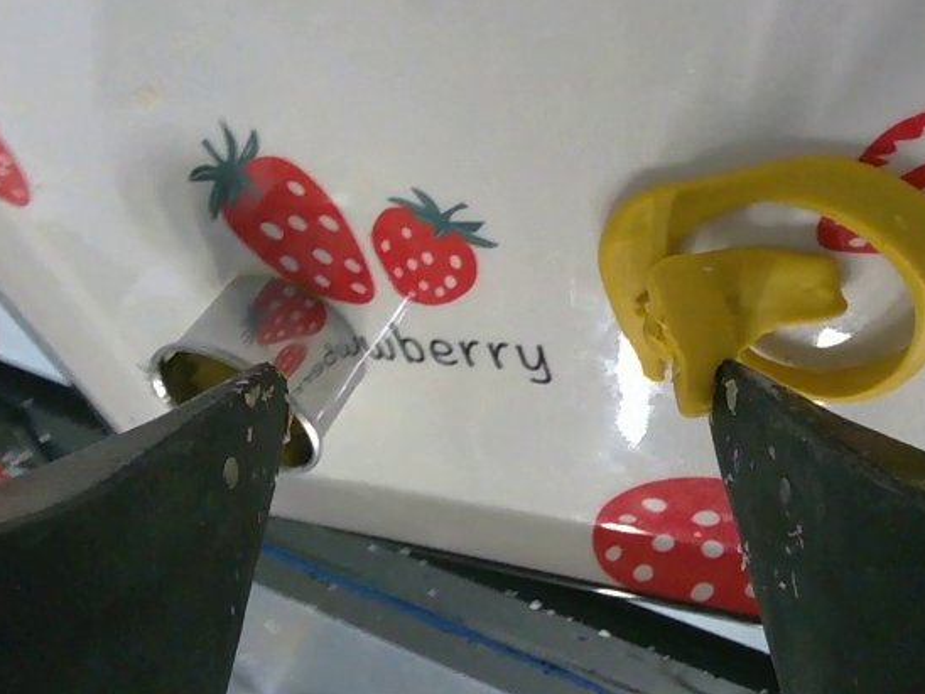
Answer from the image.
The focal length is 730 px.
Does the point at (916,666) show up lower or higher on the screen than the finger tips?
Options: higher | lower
lower
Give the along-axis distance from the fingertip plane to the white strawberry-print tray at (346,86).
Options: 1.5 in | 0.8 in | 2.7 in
2.7 in
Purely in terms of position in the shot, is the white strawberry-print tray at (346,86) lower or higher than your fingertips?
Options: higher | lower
higher
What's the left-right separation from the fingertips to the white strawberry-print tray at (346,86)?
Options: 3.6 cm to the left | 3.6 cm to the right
3.6 cm to the left
